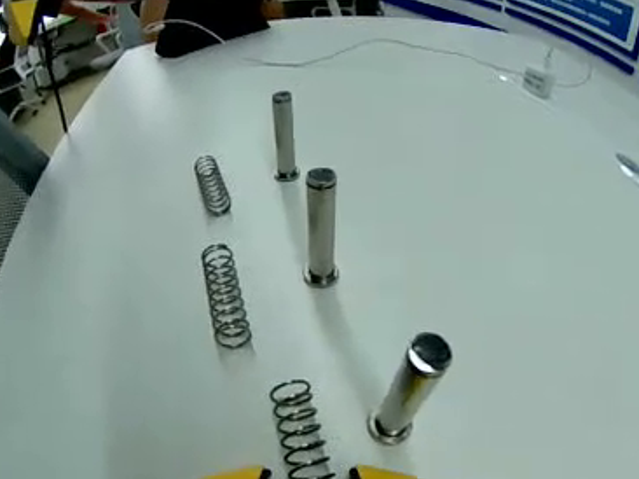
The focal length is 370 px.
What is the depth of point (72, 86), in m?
3.089
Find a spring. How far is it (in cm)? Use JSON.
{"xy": [311, 476], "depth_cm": 12.0}
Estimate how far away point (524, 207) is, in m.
0.216
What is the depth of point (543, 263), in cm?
18.4
